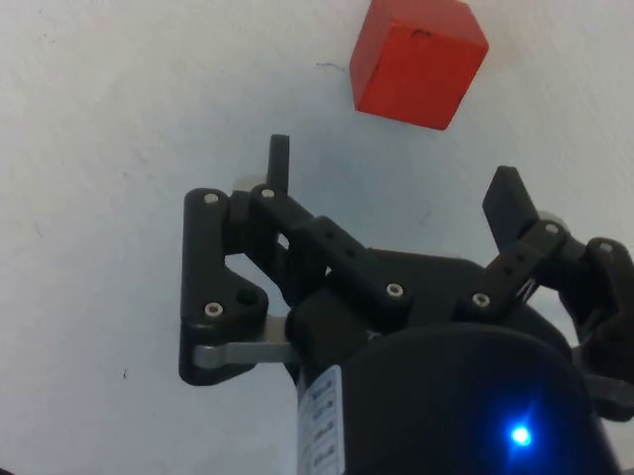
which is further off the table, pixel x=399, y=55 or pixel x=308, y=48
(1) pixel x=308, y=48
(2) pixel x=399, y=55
(2)
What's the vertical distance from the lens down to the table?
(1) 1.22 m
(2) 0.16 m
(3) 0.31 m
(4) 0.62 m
(3)
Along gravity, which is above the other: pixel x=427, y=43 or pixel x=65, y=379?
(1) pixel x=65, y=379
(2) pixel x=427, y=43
(2)
